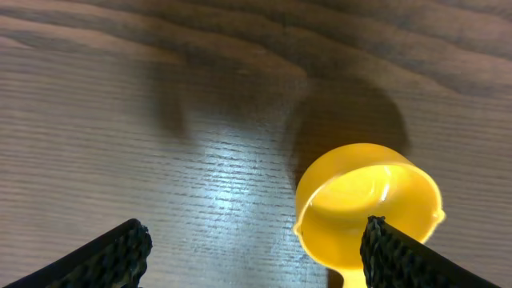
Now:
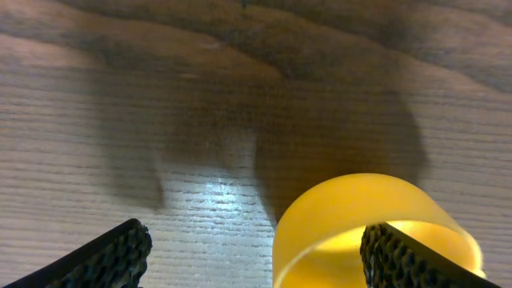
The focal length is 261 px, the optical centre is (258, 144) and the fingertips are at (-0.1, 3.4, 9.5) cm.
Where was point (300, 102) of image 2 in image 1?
[318, 94]
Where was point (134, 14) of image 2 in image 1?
[209, 28]
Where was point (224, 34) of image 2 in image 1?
[270, 44]
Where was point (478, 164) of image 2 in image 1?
[445, 146]
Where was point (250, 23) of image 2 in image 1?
[287, 38]
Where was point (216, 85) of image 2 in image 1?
[261, 79]
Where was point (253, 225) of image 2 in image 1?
[277, 187]
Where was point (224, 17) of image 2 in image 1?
[270, 33]
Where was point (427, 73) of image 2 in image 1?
[407, 77]
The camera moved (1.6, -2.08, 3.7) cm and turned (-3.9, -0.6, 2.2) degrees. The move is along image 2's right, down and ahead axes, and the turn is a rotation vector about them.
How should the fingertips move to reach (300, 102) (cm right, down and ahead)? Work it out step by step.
Match in image 1: (318, 94)
Lens distortion: small
Corrected for the turn = (318, 94) rotated by (3.9, 0.6, -2.2) degrees = (320, 73)
Disparity in y = 73 - 102 = -29 px
Pixels from centre = 73 - 144 = -71 px
Depth = (focal length * move down - pixels from centre * move ahead) / disparity = (261 * (-2.08) - (-71) * 3.7) / (-29) = (-542.88 - (-262.7)) / (-29) = -280.18 / (-29) = 9.7 cm
Right of the camera = (x - centre x) * depth / focal length = (300 - 258) * 9.7 / 261 = 1.6 cm
Down from the camera = (y - centre y) * depth / focal length = (102 - 144) * 9.7 / 261 = -1.6 cm
From the fingertips = (right, down, depth) - fingertips = (1.6, -1.6, 9.7) - (-0.1, 3.4, 9.5) = (1.7, -5.0, 0.2) cm
Between the fingers? no
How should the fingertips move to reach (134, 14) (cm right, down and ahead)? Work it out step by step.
Match in image 1: (209, 28)
Lens distortion: small
Corrected for the turn = (209, 28) rotated by (3.9, 0.6, -2.2) degrees = (205, 8)
Disparity in x = 205 - 134 = 71 px
Pixels from centre = 205 - 258 = -53 px
Depth = (focal length * move right - pixels from centre * move ahead) / disparity = (261 * 1.6 - (-53) * 3.7) / 71 = (417.6 - (-196.1)) / 71 = 613.7 / 71 = 8.6 cm
Right of the camera = (x - centre x) * depth / focal length = (134 - 258) * 8.6 / 261 = -4.1 cm
Down from the camera = (y - centre y) * depth / focal length = (14 - 144) * 8.6 / 261 = -4.3 cm
From the fingertips = (right, down, depth) - fingertips = (-4.1, -4.3, 8.6) - (-0.1, 3.4, 9.5) = (-4.0, -7.7, -0.9) cm
Between the fingers? no
